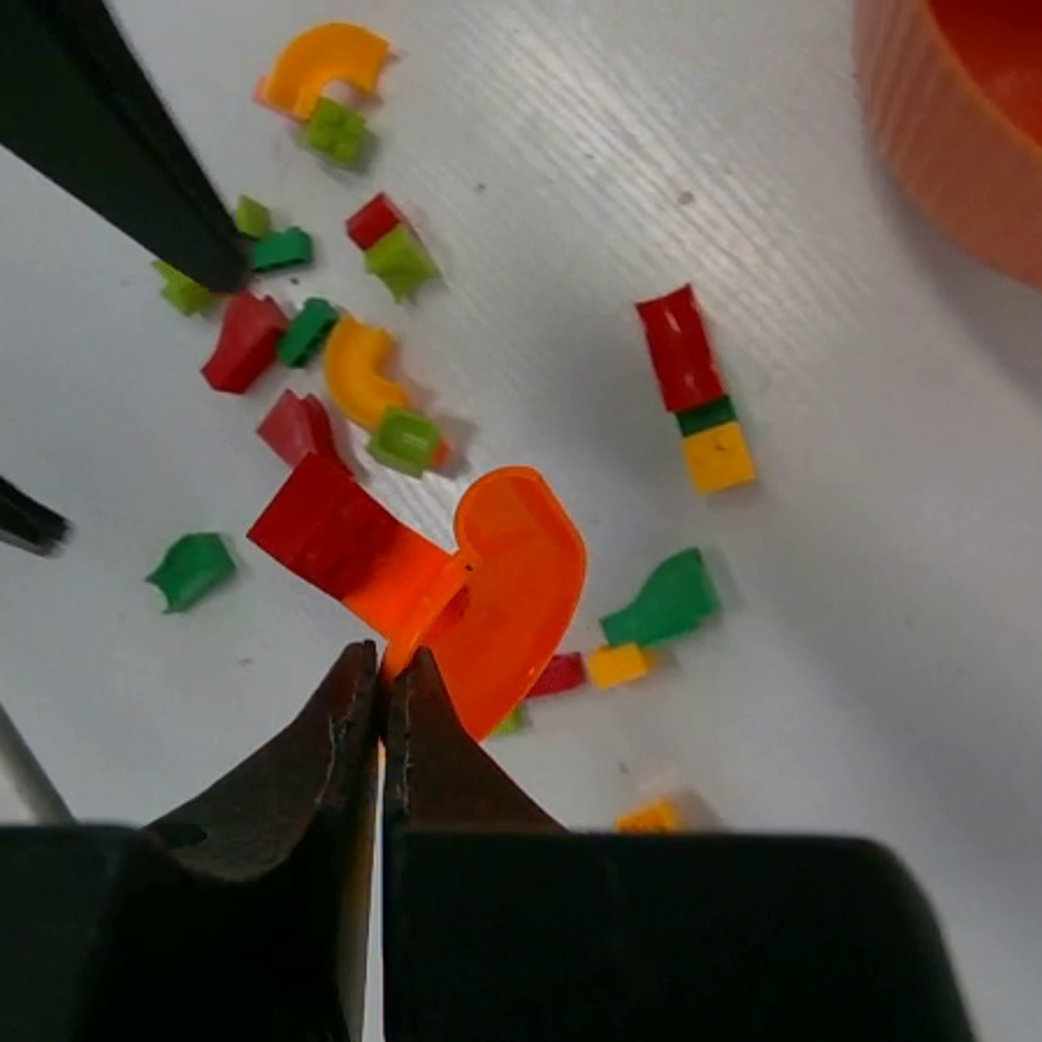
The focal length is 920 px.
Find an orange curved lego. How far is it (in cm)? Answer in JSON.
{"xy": [335, 52], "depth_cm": 28.5}
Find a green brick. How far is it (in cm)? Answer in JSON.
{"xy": [319, 314], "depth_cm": 29.8}
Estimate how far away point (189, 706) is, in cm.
34.0
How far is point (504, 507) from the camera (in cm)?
15.9
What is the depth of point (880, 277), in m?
0.241
